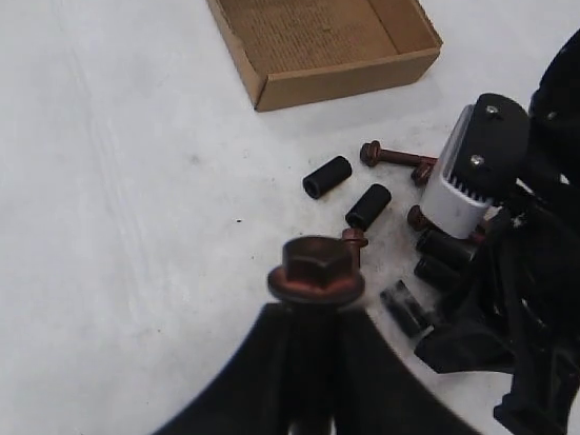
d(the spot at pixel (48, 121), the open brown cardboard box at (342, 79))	20.7 cm.
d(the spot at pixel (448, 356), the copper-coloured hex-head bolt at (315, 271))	21.9 cm.
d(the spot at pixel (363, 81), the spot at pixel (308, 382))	33.2 cm.
